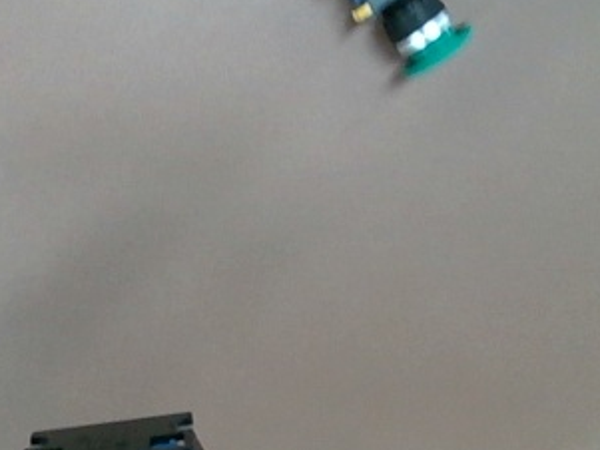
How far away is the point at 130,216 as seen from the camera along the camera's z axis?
406 mm

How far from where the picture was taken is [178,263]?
0.42 meters

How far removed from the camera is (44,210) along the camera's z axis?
1.302 ft

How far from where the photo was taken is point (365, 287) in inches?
17.34

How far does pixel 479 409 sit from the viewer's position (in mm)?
473

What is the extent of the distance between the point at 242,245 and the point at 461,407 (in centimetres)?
16.5

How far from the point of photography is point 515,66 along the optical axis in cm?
42.3

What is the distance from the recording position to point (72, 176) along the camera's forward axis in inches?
15.55

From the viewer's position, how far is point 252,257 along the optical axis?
42.4cm

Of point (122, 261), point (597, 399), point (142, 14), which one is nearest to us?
point (142, 14)

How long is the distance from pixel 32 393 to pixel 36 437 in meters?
0.29

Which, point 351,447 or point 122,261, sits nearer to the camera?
point 122,261

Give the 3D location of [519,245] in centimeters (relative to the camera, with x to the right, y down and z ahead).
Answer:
(11.9, 1.2, 45.0)

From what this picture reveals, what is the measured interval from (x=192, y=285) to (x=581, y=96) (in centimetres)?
22.9

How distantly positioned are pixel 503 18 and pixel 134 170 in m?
0.20

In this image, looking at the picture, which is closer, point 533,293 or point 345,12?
point 345,12

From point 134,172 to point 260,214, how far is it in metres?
0.07

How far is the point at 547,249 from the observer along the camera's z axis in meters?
0.45

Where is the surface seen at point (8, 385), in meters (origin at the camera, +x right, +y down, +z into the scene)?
(-0.165, 0.092, 0.418)

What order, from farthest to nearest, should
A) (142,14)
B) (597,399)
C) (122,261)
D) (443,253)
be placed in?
(597,399)
(443,253)
(122,261)
(142,14)

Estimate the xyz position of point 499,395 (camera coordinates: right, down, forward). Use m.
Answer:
(0.115, 0.100, 0.473)

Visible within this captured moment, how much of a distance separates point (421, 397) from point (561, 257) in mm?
111

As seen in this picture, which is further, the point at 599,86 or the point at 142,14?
the point at 599,86
